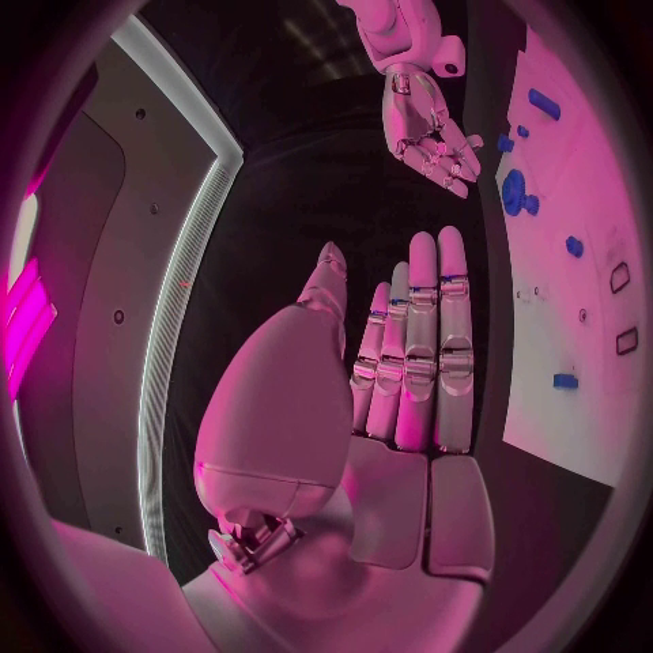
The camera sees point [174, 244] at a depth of 936mm.
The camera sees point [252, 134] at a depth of 999mm.
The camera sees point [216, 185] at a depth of 1100mm.
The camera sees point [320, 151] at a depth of 829mm.
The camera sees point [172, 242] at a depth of 920mm.
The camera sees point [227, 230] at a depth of 1001mm.
